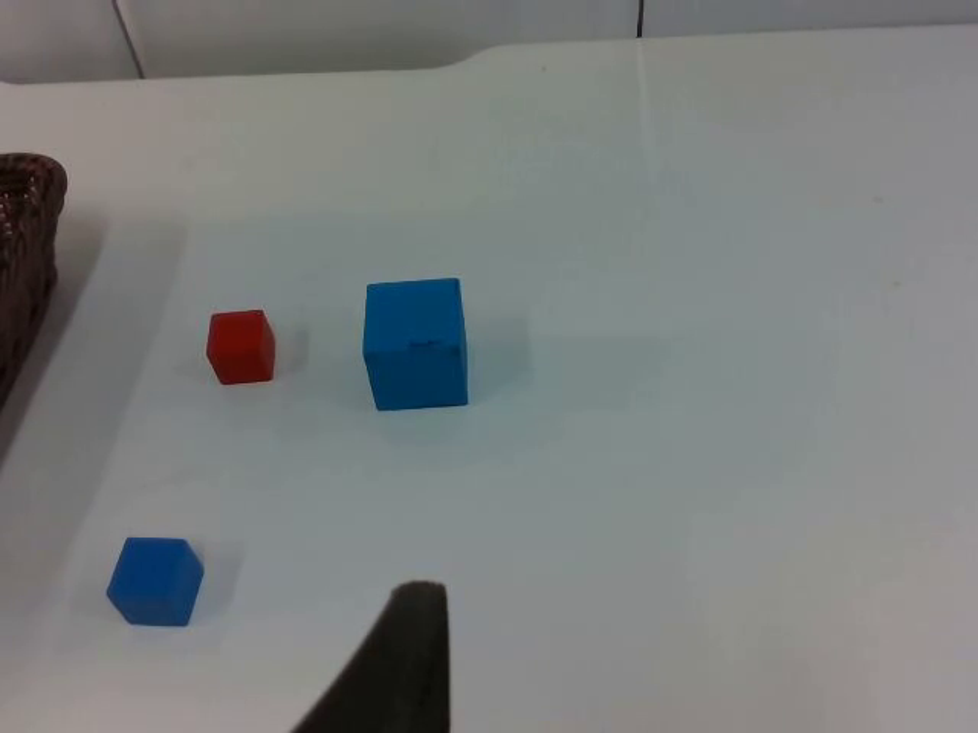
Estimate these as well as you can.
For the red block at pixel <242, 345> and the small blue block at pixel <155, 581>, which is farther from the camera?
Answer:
red block
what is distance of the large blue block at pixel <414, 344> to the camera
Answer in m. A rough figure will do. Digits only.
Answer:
0.46
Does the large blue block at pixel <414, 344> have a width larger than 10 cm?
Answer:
No.
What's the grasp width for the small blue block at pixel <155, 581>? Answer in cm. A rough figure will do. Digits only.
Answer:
4
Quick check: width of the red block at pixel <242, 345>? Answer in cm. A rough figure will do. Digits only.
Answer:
4
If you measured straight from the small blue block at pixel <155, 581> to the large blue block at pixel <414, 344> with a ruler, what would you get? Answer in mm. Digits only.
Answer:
162
